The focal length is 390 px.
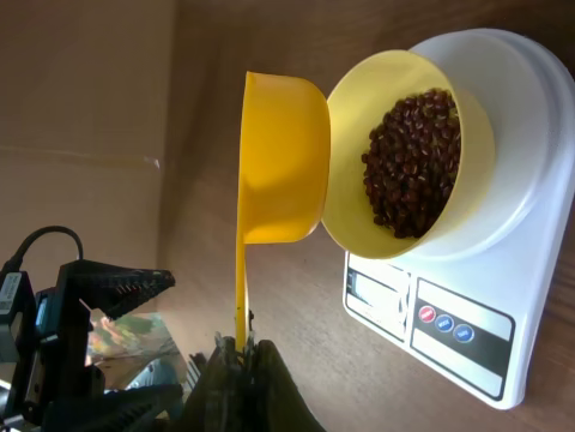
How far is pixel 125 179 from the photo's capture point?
907mm

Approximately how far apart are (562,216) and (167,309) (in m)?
0.840

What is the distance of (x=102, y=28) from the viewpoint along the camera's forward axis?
32.01 inches

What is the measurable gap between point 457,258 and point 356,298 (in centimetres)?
11.1

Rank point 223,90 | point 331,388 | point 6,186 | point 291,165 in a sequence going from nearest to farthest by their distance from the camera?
point 291,165, point 331,388, point 223,90, point 6,186

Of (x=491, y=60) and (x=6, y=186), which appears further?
(x=6, y=186)

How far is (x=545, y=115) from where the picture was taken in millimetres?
205

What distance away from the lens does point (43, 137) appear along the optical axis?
31.47 inches

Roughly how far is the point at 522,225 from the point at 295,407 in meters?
0.205

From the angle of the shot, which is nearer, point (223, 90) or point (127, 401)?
point (127, 401)

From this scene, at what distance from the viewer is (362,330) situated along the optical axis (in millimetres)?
360

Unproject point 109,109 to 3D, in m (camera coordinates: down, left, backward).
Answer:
(-0.243, 0.408, -0.855)

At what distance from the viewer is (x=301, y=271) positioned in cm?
44.3

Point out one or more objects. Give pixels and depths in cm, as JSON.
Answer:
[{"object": "bowl", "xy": [407, 156], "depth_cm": 25.8}, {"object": "scoop", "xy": [280, 156], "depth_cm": 12.1}]

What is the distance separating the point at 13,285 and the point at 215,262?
44.5 cm

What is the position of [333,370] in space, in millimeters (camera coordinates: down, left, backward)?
(153, -45, -392)

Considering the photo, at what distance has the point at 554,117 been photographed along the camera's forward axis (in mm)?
205

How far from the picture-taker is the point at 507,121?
214 mm
